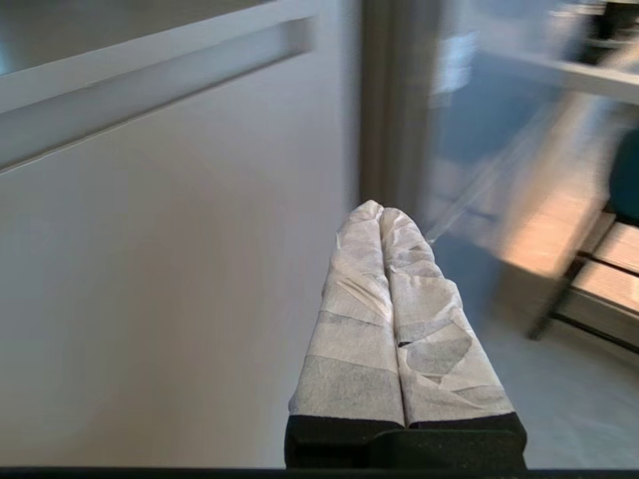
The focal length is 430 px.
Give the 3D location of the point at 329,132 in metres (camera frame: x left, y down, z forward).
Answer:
(-0.011, -0.121, 0.499)

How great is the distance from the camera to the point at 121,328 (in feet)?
1.313

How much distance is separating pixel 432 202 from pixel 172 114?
37.7 cm

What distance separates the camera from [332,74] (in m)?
0.461

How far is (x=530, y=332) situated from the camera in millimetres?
1441

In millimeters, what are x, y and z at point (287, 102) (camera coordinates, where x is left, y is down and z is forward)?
(31, -133, 431)

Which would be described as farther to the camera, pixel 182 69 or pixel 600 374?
pixel 600 374

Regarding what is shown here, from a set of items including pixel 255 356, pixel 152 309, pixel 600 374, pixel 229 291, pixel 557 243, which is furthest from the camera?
pixel 557 243

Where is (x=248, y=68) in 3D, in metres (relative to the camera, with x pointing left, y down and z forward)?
(0.062, -0.150, 0.390)

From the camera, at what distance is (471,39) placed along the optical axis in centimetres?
47.8

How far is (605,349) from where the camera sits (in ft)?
4.568

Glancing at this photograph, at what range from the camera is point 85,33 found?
11.67 inches

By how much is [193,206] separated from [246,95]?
0.109m

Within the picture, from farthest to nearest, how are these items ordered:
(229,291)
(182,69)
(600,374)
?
1. (600,374)
2. (229,291)
3. (182,69)

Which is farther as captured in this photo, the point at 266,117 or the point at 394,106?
the point at 394,106

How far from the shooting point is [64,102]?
294 millimetres

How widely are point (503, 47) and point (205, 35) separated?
1.329 ft

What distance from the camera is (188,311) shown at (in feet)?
1.492

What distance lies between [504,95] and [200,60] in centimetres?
47.5

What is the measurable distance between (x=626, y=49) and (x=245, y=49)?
3.496ft

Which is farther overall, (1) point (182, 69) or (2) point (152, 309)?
(2) point (152, 309)

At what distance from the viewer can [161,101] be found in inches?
13.53

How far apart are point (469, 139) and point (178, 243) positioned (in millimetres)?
424
